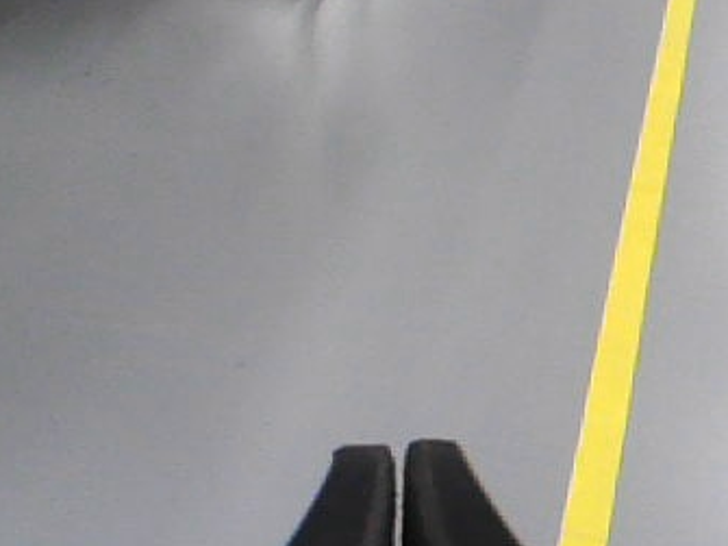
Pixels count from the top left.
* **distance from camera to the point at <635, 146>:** 183.7 centimeters.
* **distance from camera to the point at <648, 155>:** 181.8 centimeters.
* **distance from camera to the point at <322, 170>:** 174.4 centimeters.
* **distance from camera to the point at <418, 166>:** 176.5 centimeters.
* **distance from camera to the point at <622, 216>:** 169.3 centimeters.
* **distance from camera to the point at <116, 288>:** 152.7 centimeters.
